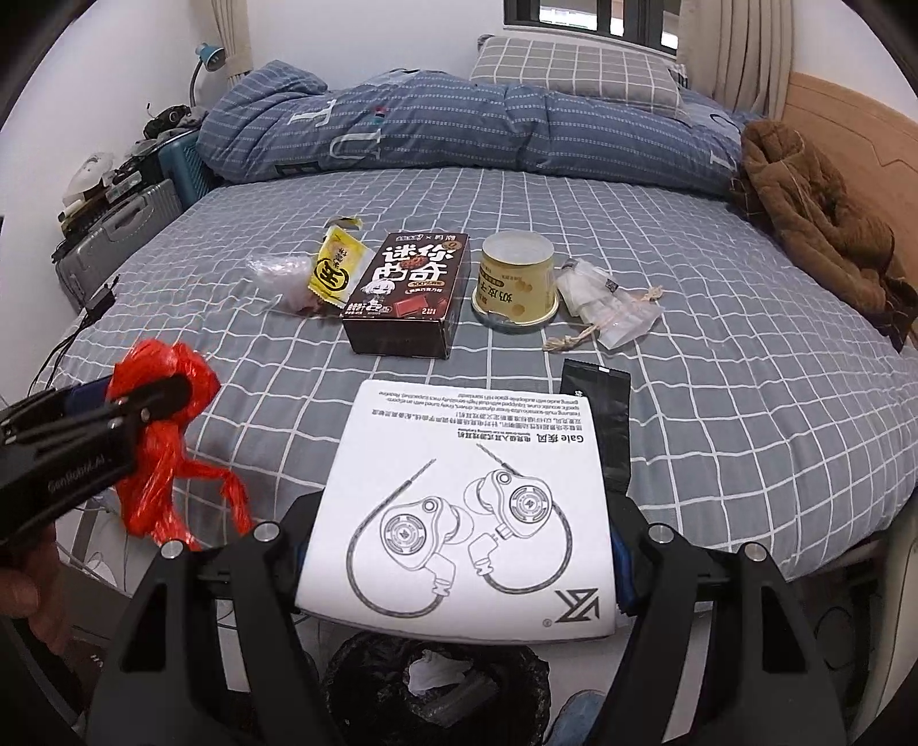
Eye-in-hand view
### Is it the bed at <746, 402> or the yellow packet at <336, 267> that's closer to the camera?
the bed

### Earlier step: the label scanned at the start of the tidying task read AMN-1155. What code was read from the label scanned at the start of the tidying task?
AMN-1155

### Between the black sachet at <597, 396> and the white earphone box at <465, 511>, what's the distance?
roughly 8.4 in

### Looking at the picture, what's the actual width of the yellow tub at <517, 282>?
roughly 2.7 in

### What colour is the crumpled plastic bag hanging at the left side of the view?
The crumpled plastic bag is red.

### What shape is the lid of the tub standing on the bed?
The lid of the tub is round.

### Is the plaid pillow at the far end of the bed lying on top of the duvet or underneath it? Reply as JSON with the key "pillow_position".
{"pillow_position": "on top"}

